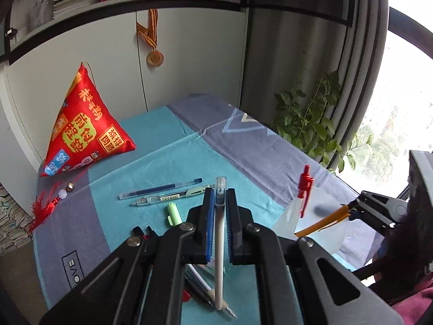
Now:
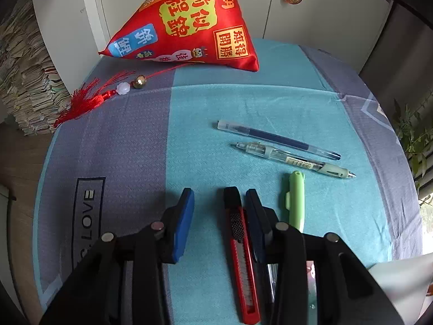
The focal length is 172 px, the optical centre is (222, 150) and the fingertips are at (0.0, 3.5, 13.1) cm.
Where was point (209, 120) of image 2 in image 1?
[115, 196]
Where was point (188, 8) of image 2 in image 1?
[77, 131]
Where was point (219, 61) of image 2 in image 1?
[109, 154]
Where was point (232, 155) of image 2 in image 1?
[132, 211]
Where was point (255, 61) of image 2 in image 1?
[131, 143]
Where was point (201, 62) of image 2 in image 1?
[100, 159]
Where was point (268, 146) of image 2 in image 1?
[148, 197]
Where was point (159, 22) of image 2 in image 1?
[65, 146]
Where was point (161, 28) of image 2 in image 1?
[68, 150]
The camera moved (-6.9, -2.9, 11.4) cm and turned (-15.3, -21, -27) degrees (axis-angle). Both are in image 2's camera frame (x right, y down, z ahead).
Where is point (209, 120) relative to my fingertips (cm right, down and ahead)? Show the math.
Match in image 1: (115, 196)
Lens distortion: too large to triangulate
Depth by eye: about 17.7 cm
Right of the camera = (x - centre x) * depth / focal length = (209 - 222) * 17.7 / 172 = -1.3 cm
Down from the camera = (y - centre y) * depth / focal length = (120 - 150) * 17.7 / 172 = -3.1 cm
Offset = (right, down, depth) - fingertips = (-1.3, -3.1, 17.7) - (0.0, 3.5, 13.1) = (-1.3, -6.6, 4.6) cm
Between the fingers? no
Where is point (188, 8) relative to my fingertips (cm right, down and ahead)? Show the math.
Match in image 1: (77, 131)
Lens distortion: too large to triangulate
Depth by eye: about 13.7 cm
Right of the camera: about -3.7 cm
Down from the camera: about -15.4 cm
Offset = (right, down, depth) - fingertips = (-3.7, -15.4, 13.7) - (0.0, 3.5, 13.1) = (-3.7, -18.9, 0.6) cm
Between the fingers? no
